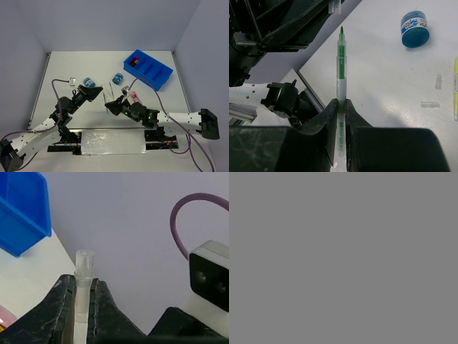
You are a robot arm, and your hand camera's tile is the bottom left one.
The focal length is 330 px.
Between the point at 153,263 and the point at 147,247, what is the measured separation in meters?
0.043

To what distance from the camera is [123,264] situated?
0.814 meters

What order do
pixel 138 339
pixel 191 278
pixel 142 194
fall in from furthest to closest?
pixel 142 194, pixel 191 278, pixel 138 339

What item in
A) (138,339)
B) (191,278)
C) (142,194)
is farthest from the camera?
(142,194)

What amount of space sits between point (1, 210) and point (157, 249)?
38.9 centimetres

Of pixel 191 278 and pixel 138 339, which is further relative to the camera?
pixel 191 278

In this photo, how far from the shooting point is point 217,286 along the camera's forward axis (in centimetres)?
24.3

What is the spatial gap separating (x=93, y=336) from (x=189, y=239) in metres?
0.703

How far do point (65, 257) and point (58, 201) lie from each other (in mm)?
157

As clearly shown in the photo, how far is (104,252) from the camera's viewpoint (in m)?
0.824

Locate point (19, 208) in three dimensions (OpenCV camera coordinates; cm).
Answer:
(-20.9, -11.0, 70.5)

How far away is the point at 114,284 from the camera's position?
2.719ft

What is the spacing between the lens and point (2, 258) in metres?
0.579

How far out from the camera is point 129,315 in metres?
0.827

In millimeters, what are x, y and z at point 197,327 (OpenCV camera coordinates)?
(60, 51, 243)

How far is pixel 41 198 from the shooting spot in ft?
2.216

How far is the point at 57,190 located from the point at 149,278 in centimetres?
32.6

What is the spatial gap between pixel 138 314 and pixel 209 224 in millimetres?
278

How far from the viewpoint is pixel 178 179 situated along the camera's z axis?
74.7 centimetres

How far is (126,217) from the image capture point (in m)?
0.796

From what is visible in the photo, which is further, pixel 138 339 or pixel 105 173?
pixel 105 173

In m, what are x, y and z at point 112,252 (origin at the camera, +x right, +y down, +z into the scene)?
(-0.006, -0.015, 0.819)
